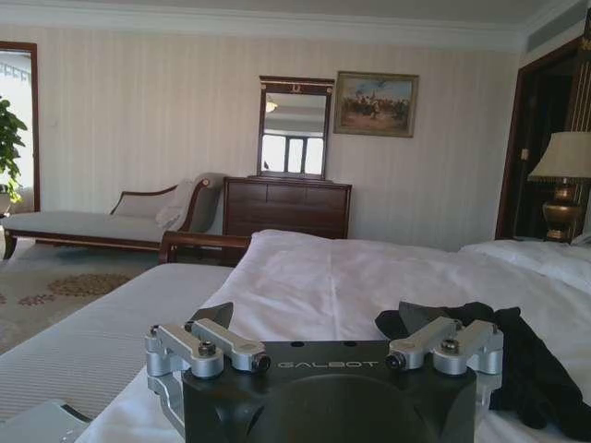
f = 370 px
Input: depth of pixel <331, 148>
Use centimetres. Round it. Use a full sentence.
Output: The camera is separated from pixel <331, 148> by 371 centimetres.
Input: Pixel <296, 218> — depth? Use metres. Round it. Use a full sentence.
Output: Pixel <296, 218> has a depth from the camera of 3.32 metres.
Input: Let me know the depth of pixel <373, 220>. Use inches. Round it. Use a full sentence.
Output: Pixel <373, 220> appears at a camera distance of 149 inches.
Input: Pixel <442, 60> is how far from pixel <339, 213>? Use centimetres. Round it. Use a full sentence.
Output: The vector from pixel <339, 213> to pixel <442, 60> has a length of 187 centimetres.
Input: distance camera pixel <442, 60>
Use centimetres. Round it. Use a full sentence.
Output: The range from the camera to pixel <442, 60> is 356 centimetres.
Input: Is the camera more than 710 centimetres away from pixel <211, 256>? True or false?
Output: false
